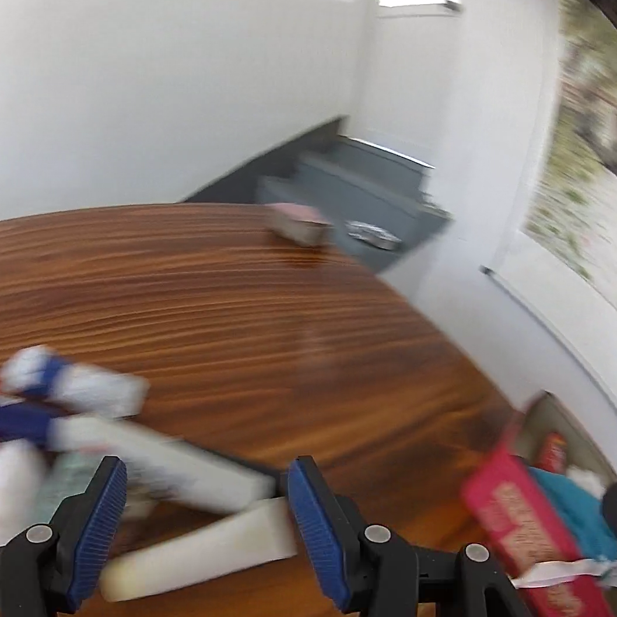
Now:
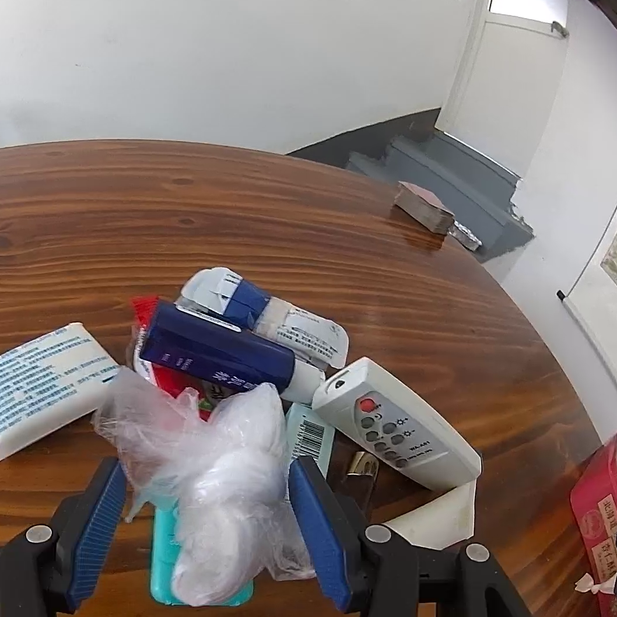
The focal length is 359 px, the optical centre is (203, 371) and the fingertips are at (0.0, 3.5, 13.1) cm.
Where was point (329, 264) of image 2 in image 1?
[173, 311]
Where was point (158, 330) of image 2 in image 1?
out of view
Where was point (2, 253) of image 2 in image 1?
out of view
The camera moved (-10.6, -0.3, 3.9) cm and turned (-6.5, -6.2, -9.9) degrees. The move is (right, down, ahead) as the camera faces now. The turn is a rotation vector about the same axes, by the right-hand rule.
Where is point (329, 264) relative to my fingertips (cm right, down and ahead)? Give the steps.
Match in image 1: (173, 311)
Lens distortion: too large to triangulate
Depth ≈ 30.9 cm
Right of the camera ≈ 11.7 cm
Down from the camera ≈ -10.0 cm
Offset = (right, down, depth) - fingertips = (11.7, -10.0, 30.9) - (0.0, 3.5, 13.1) = (11.7, -13.5, 17.8) cm
If I closed now, would that point be between the fingertips? no
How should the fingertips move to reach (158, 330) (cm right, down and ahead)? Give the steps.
Match in image 1: out of view, so can't triangulate
Depth ≈ 14.5 cm
Right of the camera = (x - centre x) × depth / focal length = (158 - 203) × 14.5 / 359 = -1.8 cm
Down from the camera = (y - centre y) × depth / focal length = (330 - 371) × 14.5 / 359 = -1.7 cm
Offset = (right, down, depth) - fingertips = (-1.8, -1.7, 14.5) - (0.0, 3.5, 13.1) = (-1.8, -5.2, 1.4) cm
If I closed now, would that point be between the fingertips? no
